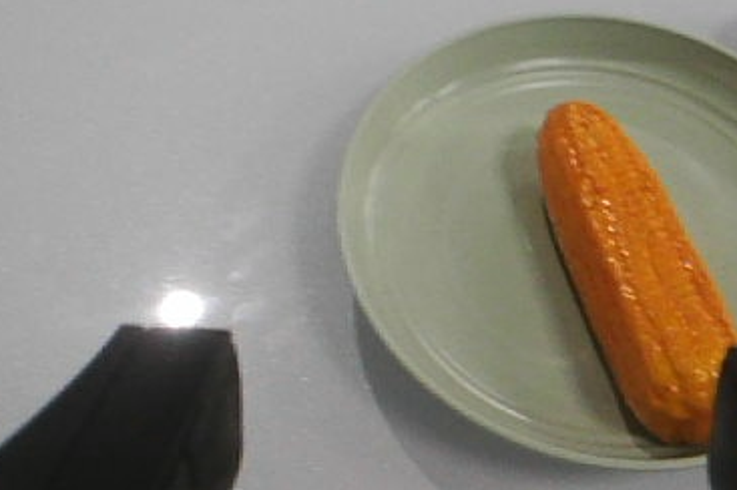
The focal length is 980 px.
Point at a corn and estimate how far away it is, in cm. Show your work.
Pixel: (655, 308)
Endpoints: (580, 299), (693, 246)
Size in the image = sqrt((693 - 580)^2 + (299 - 246)^2) = 125 px
Real size ≈ 4.1 cm
Distance from the camera = focal length * real size / size in the image = 980 * 4.1 / 125 = 32.1 cm
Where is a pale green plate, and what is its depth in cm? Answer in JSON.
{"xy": [446, 237], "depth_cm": 36.3}
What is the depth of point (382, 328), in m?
0.314
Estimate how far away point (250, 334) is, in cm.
33.9
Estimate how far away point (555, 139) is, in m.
0.353
